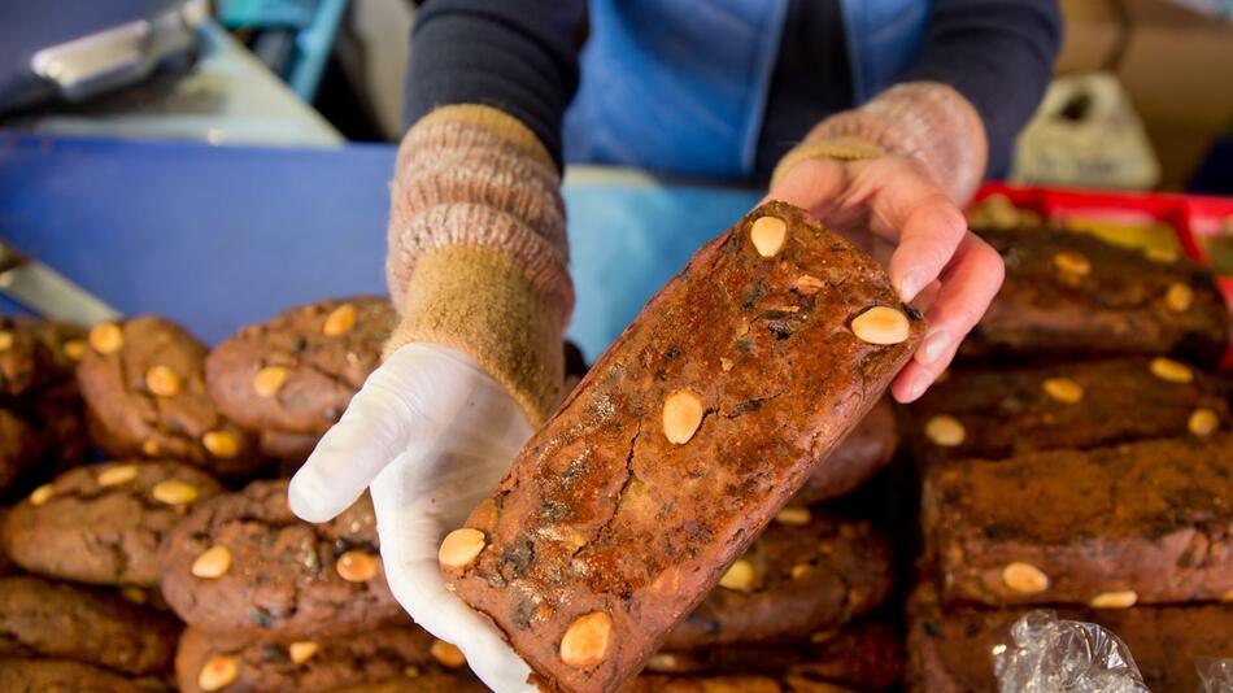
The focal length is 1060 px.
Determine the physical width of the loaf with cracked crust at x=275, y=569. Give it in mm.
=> 86
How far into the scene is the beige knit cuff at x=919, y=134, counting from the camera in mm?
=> 652
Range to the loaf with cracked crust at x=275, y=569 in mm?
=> 581
